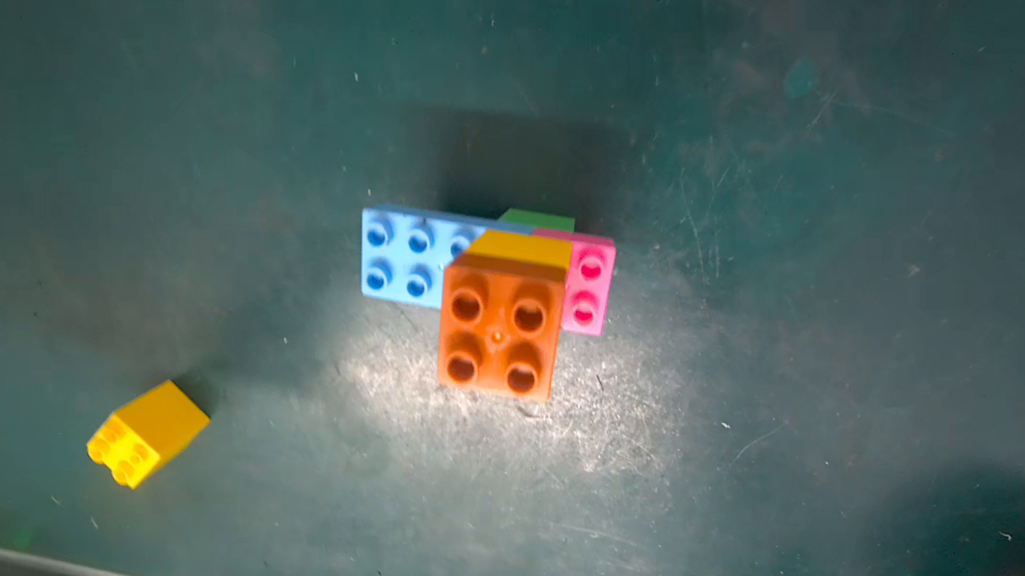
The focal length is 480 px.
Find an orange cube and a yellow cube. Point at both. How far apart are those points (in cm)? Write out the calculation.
Orange cube: at (500, 335), depth ≈ 12.9 cm
Yellow cube: at (520, 245), depth ≈ 15.4 cm
Offset in the image plane ≈ 2.8 cm
Depth offset = 15.4 - 12.9 = 2.5 cm
Distance = √(offset in the image plane² + depth offset²) = √(2.8² + 2.5²) = 3.8 cm
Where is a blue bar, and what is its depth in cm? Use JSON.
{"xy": [403, 256], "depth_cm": 19.0}
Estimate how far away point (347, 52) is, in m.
0.223
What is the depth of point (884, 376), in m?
0.232
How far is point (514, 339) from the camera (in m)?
0.128
